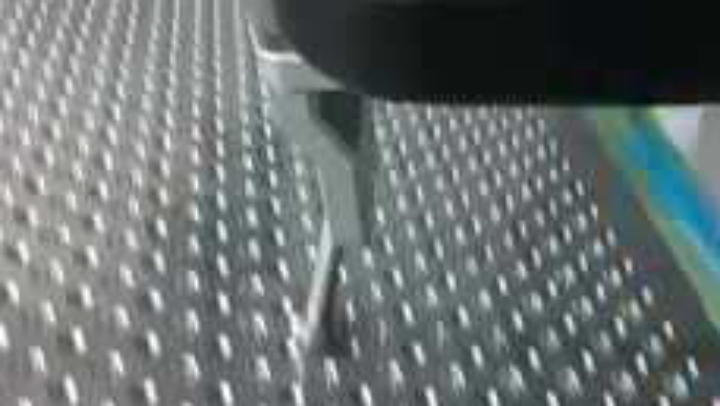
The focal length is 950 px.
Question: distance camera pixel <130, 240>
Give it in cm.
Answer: It's roughly 33.1 cm from the lens.

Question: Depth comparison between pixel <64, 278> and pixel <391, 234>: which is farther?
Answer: It's pixel <391, 234>.

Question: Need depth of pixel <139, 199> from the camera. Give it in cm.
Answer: Around 35.1 cm.

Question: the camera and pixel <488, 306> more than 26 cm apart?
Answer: Yep

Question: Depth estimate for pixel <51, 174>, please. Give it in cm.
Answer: It's roughly 35.5 cm from the lens.

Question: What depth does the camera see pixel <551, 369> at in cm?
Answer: Maybe 31.0 cm.

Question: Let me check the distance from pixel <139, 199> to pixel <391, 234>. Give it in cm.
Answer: Roughly 9.1 cm in a straight line.

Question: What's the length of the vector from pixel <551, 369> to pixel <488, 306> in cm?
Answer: Approximately 3.6 cm.

